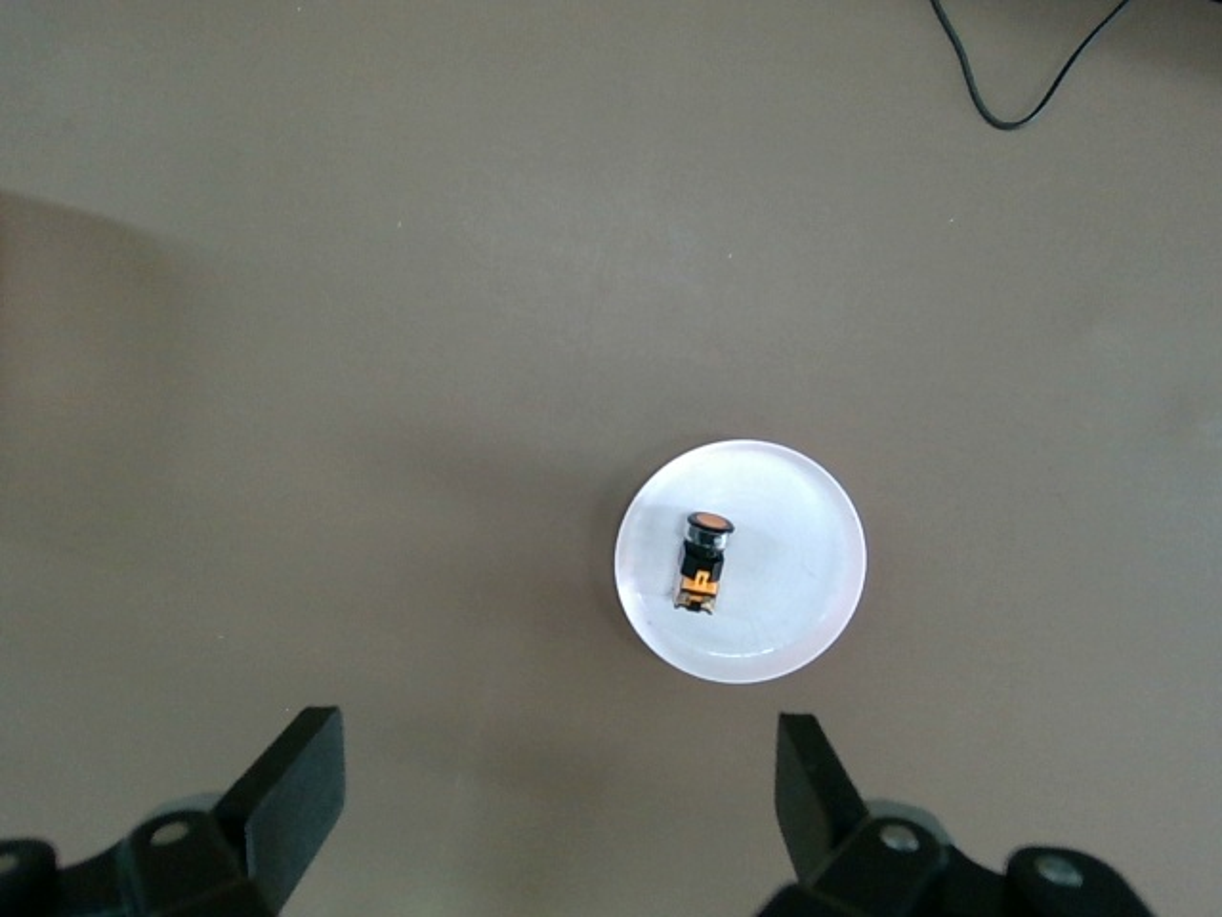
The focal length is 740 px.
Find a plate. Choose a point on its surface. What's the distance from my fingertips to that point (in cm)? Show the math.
Where the fingertips would meet: at (567, 730), depth ≈ 16.4 cm
Plate: at (795, 553), depth ≈ 55.6 cm
Ahead = object depth − fingertip depth = 55.6 − 16.4 = 39.2 cm
Right of the fingertips ≈ 14.6 cm
Down from the fingertips ≈ 0.9 cm
Straight-line distance = √(ahead² + right² + down²) = √(39.2² + 14.6² + 0.9²) = 41.8 cm
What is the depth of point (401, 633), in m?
0.577
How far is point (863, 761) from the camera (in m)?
0.582
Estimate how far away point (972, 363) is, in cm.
54.2
